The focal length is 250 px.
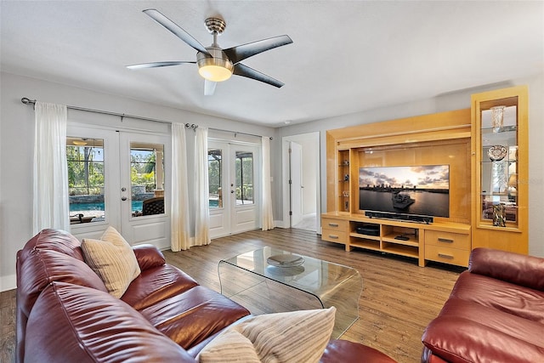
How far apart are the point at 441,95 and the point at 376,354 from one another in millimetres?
3943

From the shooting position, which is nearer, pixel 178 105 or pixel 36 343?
pixel 36 343

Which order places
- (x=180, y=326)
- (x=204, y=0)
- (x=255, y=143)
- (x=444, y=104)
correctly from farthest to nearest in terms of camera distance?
(x=255, y=143)
(x=444, y=104)
(x=204, y=0)
(x=180, y=326)

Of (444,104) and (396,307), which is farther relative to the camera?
(444,104)

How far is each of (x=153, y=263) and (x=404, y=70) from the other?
11.0 feet

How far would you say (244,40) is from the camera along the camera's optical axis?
222 cm

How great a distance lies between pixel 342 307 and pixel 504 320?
3.93ft

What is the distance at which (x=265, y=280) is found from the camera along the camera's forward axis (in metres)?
2.90

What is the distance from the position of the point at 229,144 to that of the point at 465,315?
4732mm

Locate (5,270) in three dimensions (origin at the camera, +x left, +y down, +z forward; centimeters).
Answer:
(308, 103, 285)

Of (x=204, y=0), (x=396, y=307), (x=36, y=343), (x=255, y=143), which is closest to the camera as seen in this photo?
(x=36, y=343)

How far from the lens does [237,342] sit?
2.20 feet

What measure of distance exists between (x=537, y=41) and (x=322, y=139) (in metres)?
3.27

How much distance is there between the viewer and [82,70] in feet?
9.16

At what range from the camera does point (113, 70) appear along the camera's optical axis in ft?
9.27

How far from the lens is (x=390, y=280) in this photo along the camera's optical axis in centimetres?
290

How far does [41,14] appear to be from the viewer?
6.12 feet

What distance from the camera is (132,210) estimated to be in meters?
3.93

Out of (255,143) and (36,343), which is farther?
(255,143)

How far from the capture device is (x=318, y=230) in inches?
211

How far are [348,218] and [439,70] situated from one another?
2365 millimetres

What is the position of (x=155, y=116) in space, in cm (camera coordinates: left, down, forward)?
(194, -109, 411)

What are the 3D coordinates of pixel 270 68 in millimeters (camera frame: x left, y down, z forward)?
(14, -1281, 2801)
